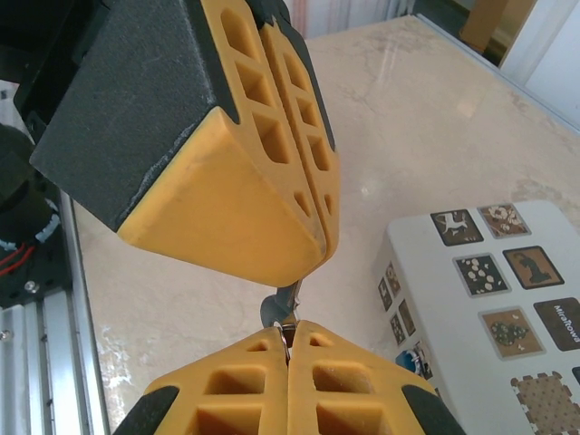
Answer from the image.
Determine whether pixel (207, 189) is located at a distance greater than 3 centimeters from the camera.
Yep.
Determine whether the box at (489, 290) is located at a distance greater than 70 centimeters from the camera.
Nope.
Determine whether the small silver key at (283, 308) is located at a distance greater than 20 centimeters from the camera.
Nope.
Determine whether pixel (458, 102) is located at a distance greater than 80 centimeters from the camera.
Nope.
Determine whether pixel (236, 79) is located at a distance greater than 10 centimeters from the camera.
Nope.
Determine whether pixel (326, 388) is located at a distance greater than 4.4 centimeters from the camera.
Yep.
